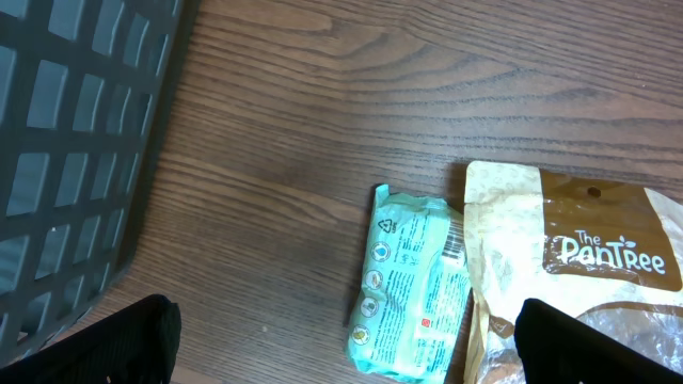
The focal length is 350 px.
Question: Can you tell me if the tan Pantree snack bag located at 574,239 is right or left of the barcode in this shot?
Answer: right

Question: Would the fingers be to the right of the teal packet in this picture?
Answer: no

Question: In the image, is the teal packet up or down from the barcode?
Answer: down

